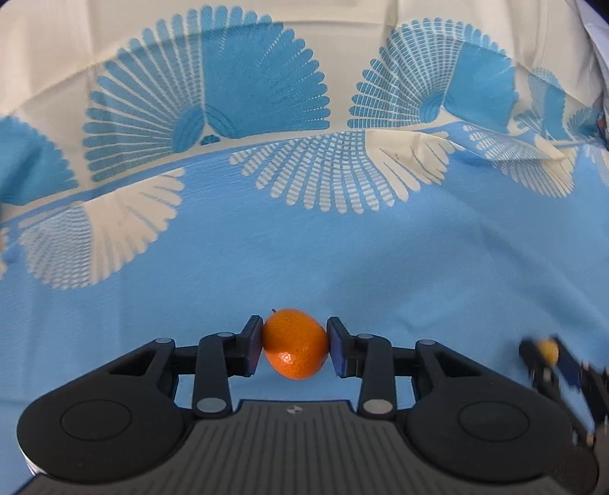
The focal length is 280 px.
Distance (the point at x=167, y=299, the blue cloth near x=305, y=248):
4.6 inches
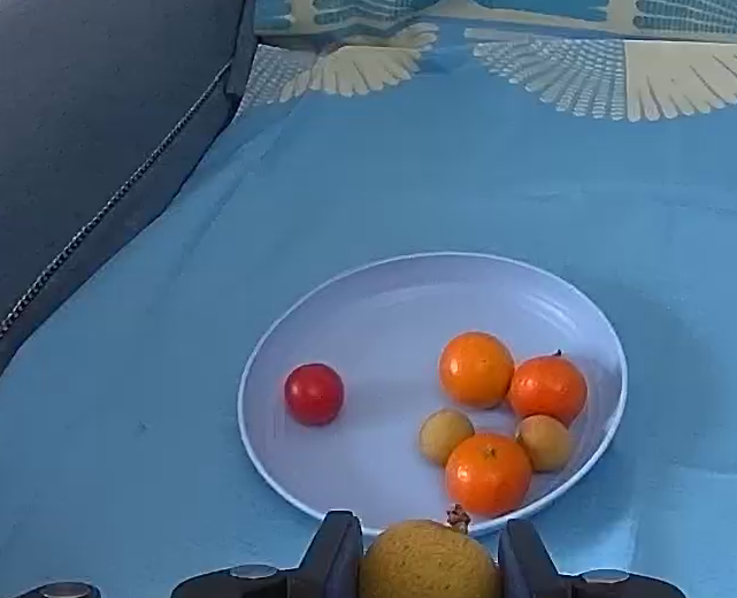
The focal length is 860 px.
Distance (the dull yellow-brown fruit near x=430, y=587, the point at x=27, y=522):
14.0 inches
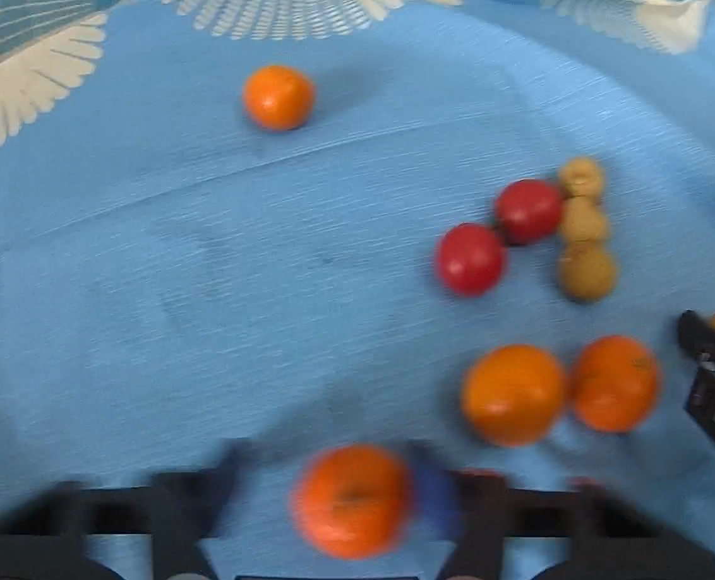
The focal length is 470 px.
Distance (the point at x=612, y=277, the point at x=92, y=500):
8.0 inches
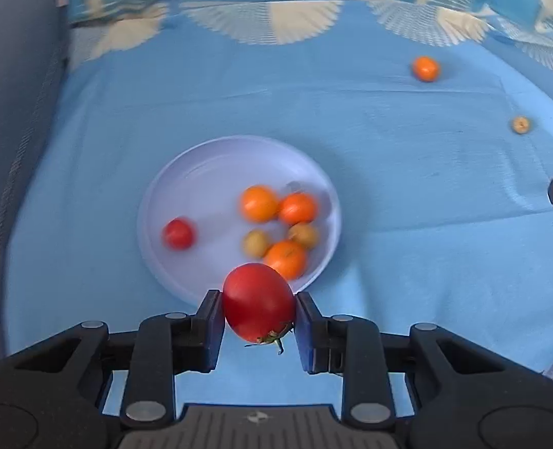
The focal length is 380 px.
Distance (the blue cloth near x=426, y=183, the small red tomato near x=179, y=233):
11.1 inches
